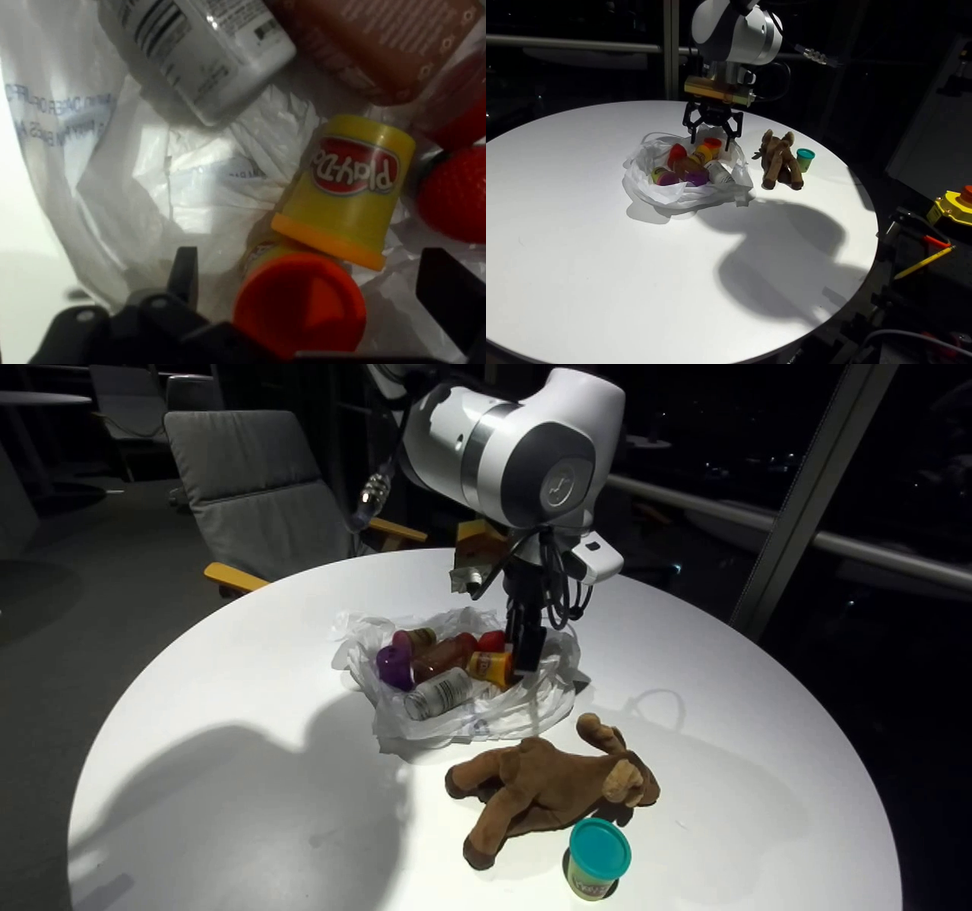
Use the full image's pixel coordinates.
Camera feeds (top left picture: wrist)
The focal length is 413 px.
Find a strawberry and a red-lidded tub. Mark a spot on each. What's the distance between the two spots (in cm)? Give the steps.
Strawberry: pixel (478, 196), depth: about 17.0 cm
Red-lidded tub: pixel (299, 307), depth: about 15.9 cm
Gap in the image plane: about 8.7 cm
Depth gap = 17.0 - 15.9 = 1.1 cm
Straight-line distance = sqrt(gap in the image plane^2 + depth gap^2) = sqrt(8.7^2 + 1.1^2) = 8.8 cm
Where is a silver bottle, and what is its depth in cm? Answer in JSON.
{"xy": [202, 56], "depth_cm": 14.2}
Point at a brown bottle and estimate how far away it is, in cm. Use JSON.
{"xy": [376, 50], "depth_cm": 15.0}
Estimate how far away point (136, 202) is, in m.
0.174
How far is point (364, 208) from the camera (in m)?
0.163
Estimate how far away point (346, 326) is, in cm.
15.7
